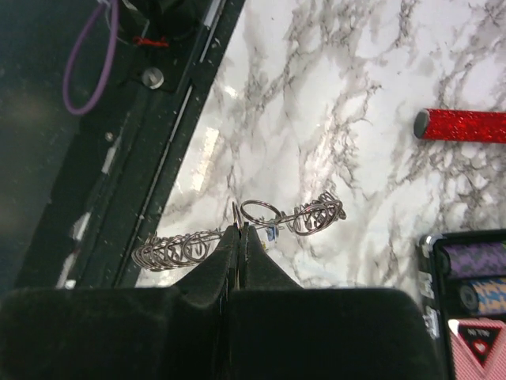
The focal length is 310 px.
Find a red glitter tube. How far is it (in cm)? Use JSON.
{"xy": [435, 124], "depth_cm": 38.0}
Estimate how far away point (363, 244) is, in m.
0.40
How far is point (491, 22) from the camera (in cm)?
43.1
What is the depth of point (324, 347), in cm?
3.0
